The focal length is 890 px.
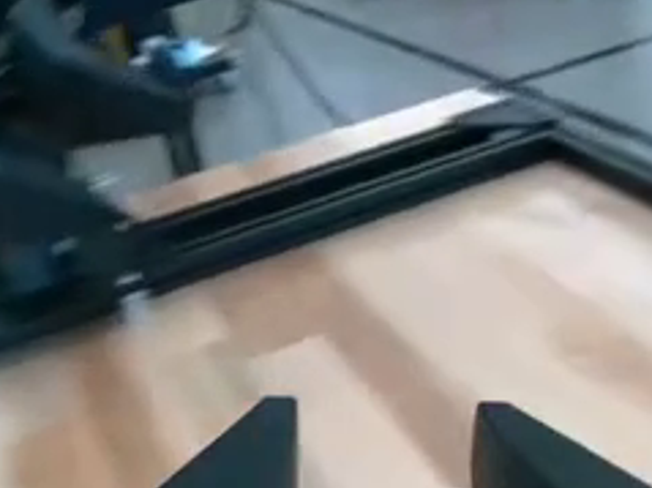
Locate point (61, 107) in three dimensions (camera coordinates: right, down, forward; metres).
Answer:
(-0.097, -0.049, 0.323)

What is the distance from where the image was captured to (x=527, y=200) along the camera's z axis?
59.5cm

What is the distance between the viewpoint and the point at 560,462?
0.280 ft

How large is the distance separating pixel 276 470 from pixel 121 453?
36.2cm

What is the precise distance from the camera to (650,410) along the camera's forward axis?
393mm

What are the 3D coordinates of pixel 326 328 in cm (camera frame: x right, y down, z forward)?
(0.0, 4.8, 49.5)

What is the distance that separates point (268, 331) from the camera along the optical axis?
50.1 cm

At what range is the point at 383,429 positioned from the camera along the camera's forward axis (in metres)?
0.409

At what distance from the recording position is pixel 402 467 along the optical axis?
15.14 inches

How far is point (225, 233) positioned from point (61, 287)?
11.3 centimetres

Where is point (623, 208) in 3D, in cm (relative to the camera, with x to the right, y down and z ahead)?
(18.7, -2.2, 56.6)

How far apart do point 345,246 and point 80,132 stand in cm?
27.6

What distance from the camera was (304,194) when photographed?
0.629 meters

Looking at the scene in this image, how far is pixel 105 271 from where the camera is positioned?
1.775ft

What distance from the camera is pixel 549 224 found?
22.02 inches
